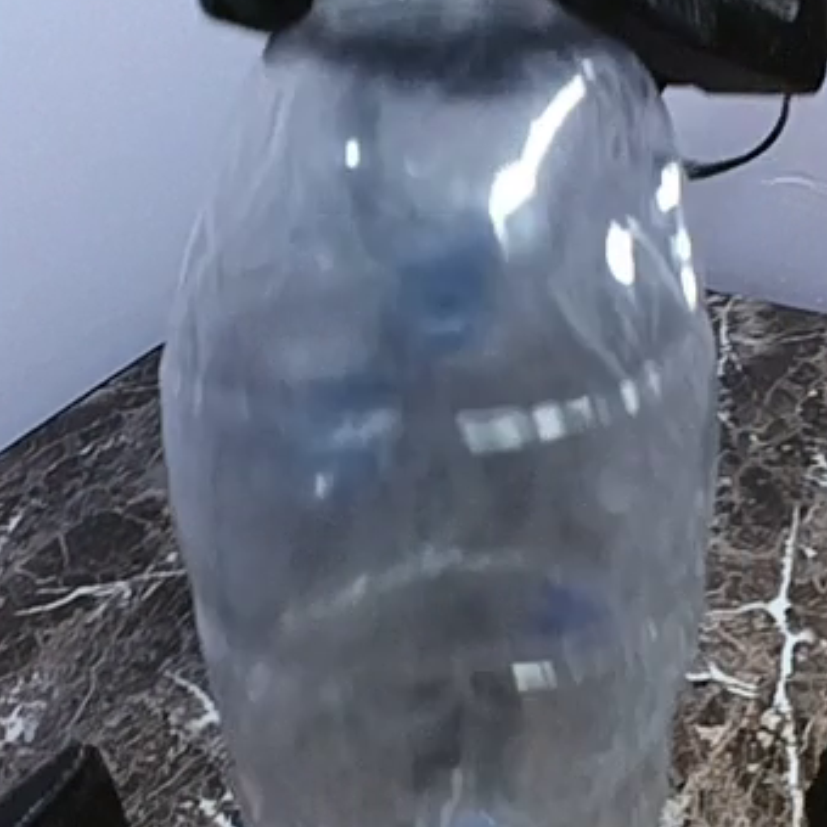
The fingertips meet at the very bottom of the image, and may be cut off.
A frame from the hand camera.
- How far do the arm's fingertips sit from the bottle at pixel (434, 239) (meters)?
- 0.069 meters
